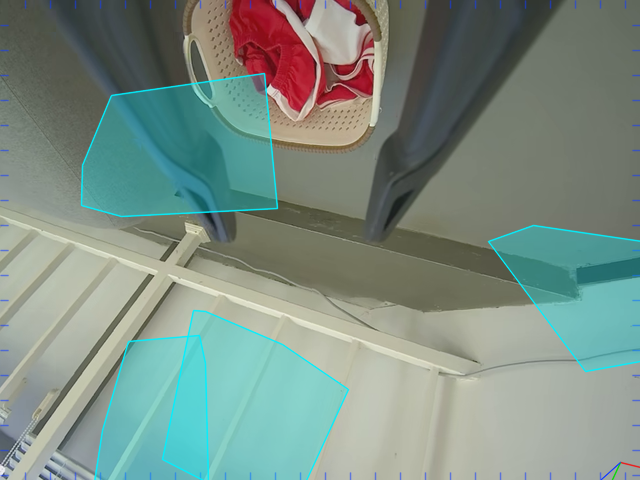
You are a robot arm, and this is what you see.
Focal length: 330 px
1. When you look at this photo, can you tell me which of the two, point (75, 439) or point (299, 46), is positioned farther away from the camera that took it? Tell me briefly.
Point (75, 439) is farther.
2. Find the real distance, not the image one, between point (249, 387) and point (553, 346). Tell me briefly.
Approximately 26.0 inches.
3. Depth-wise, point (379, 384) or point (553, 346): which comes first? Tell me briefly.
Point (553, 346) is closest.
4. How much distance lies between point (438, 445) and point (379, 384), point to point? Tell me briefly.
My estimate is 9.3 inches.
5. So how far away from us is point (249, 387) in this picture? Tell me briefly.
About 29.3 inches.
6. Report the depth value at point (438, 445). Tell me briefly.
Somewhere near 26.6 inches.
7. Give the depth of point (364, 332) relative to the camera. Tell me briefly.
Point (364, 332) sits about 31.8 inches away.
